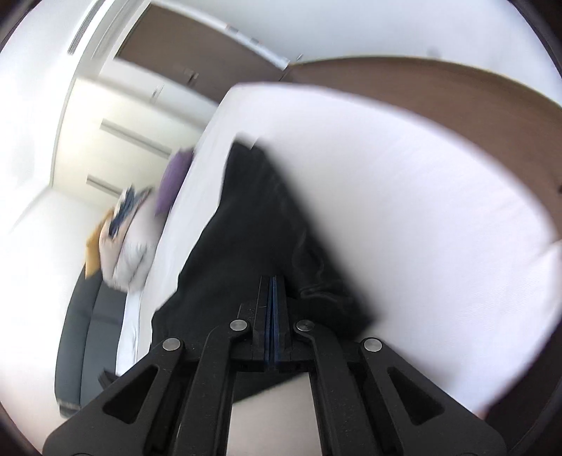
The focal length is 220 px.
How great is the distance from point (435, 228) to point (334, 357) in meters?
0.07

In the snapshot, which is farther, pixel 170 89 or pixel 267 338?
pixel 170 89

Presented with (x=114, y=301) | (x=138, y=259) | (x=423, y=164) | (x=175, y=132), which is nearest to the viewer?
(x=423, y=164)

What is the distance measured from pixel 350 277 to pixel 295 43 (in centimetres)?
231.8

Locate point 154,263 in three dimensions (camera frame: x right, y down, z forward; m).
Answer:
(-0.630, 0.202, 0.988)

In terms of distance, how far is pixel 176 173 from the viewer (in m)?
1.04

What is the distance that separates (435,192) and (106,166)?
115.52 inches

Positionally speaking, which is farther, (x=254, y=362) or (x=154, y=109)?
(x=154, y=109)

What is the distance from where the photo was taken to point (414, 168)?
9.8cm

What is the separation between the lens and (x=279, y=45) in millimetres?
1817

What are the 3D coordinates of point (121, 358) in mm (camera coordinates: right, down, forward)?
(-1008, 876, 944)

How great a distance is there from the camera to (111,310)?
55.31 inches

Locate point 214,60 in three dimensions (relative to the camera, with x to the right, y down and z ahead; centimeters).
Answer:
(-76.8, -208.4, 207.1)

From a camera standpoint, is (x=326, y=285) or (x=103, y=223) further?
(x=103, y=223)

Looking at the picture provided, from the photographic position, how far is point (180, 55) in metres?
1.91

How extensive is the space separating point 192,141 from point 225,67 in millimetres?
1118

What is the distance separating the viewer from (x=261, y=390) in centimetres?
12.0

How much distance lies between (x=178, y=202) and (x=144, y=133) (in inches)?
65.94

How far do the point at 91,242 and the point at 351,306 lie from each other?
1476 mm

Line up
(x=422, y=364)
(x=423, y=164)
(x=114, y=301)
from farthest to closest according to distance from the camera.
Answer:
(x=114, y=301), (x=423, y=164), (x=422, y=364)

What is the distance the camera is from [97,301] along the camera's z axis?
4.485 ft

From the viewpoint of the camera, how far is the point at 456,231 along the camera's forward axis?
69 mm

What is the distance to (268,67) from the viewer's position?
228.9cm
